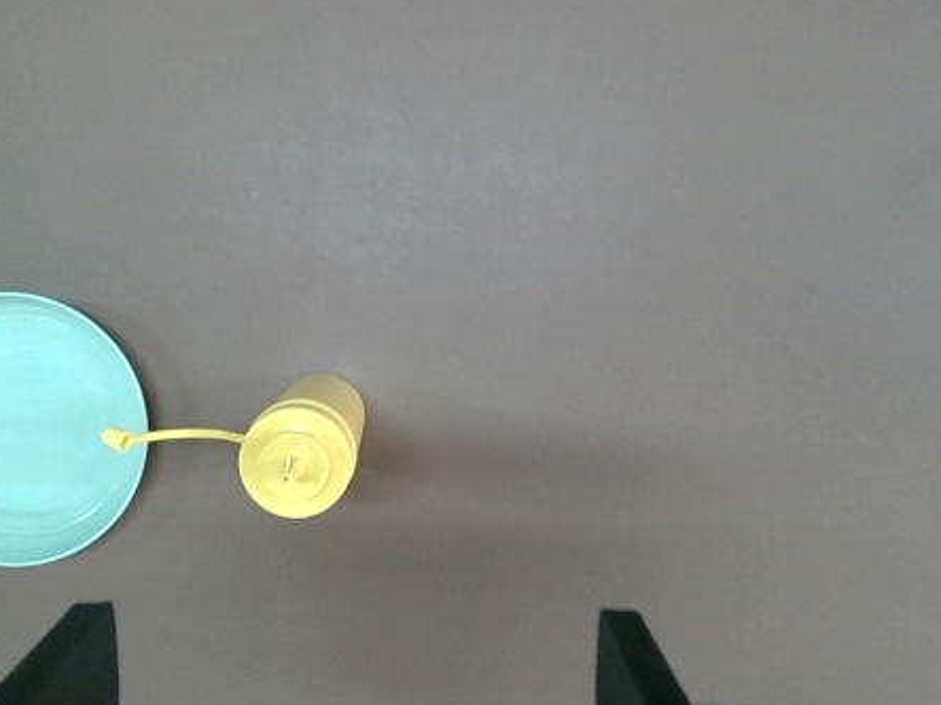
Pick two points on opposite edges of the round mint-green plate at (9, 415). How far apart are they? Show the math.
True size ≈ 19.8 cm
Endpoints: (9, 293), (9, 566)
Size in pixels = 566 - 293 = 273 px
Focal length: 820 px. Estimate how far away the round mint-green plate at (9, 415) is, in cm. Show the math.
Depth = focal length × true size / size in pixels = 820 × 19.8 / 273 = 59.5 cm
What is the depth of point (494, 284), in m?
0.602
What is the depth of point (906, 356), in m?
0.606
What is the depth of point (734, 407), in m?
0.607
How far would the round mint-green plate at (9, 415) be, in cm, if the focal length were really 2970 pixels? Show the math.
Depth = focal length × true size / size in pixels = 2970 × 19.8 / 273 = 215.4 cm
